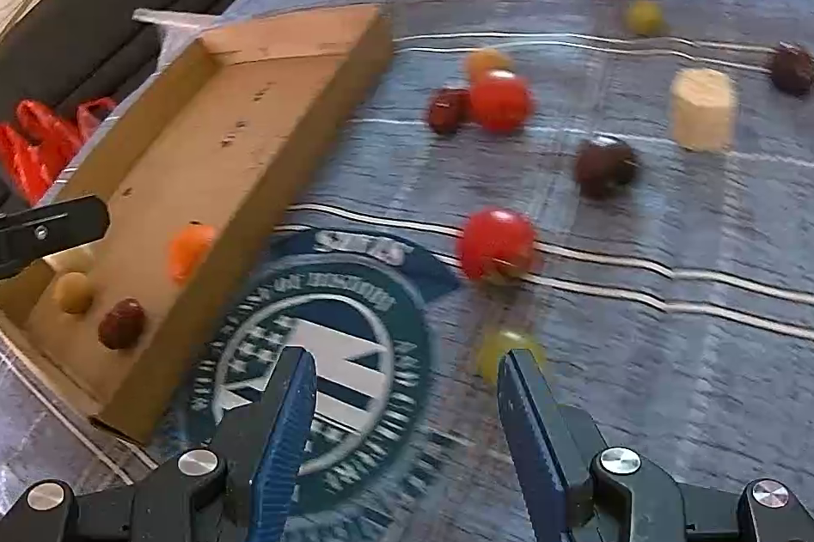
Q1. If the red tomato at pixel (496, 242) and the dark red fruit at pixel (121, 324) got mixed up and traded places, where would the dark red fruit at pixel (121, 324) sit relative to the red tomato at pixel (496, 242) afterward, left or right?
A1. right

Q2. Does dragging the dark red fruit at pixel (121, 324) leftward take it away from the middle of the image?
A2. yes

Q3. If air were blown at the small yellow fruit at pixel (75, 291) from the outside inward toward the photo's middle, which way would the small yellow fruit at pixel (75, 291) be pushed, right or left?
A3. right

Q4. Viewing this image upside down (turned, not mirrored), which side of the red tomato at pixel (496, 242) is the small yellow fruit at pixel (75, 291) on, left or right?
A4. right

